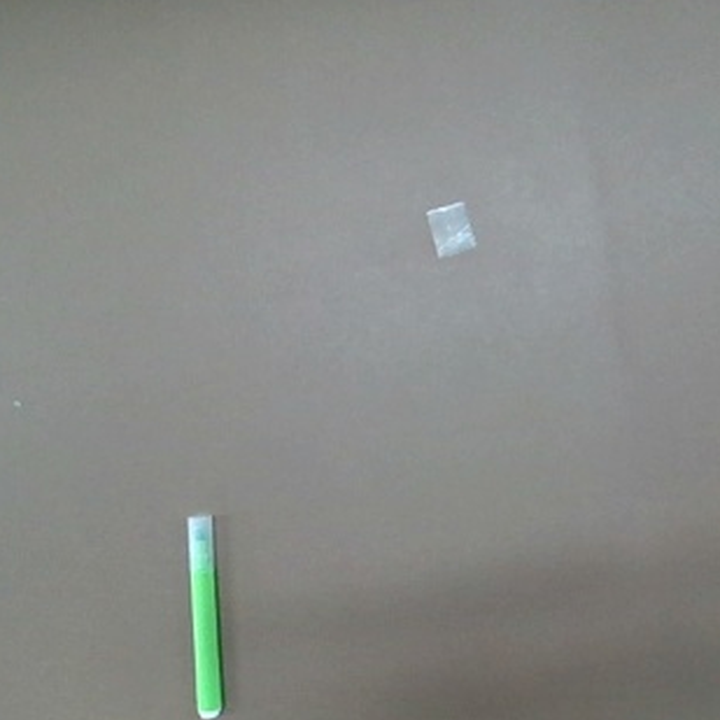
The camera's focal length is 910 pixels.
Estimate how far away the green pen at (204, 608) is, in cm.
59.6
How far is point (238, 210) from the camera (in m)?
0.570
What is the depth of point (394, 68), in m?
0.557
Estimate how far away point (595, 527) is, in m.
0.570
